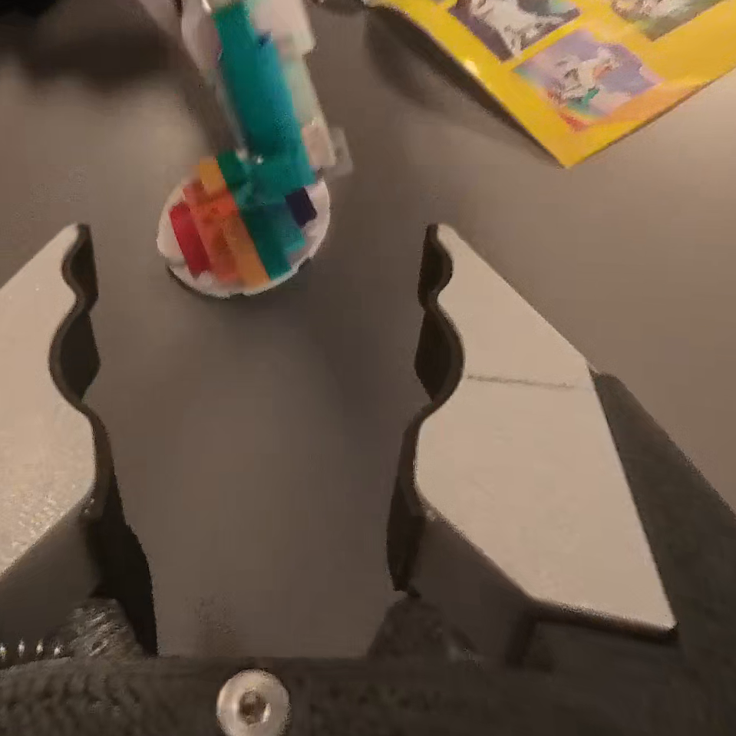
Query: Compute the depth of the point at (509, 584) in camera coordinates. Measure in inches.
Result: Depth: 2.8 inches.
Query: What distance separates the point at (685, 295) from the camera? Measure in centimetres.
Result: Around 18.6 centimetres.
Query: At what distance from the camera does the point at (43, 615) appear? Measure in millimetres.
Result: About 67 millimetres.
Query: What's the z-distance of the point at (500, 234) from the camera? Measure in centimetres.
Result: The point at (500, 234) sits about 20.1 centimetres away.
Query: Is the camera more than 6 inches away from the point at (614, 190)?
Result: Yes
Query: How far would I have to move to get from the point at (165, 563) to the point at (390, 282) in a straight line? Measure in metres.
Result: They're about 0.106 metres apart.
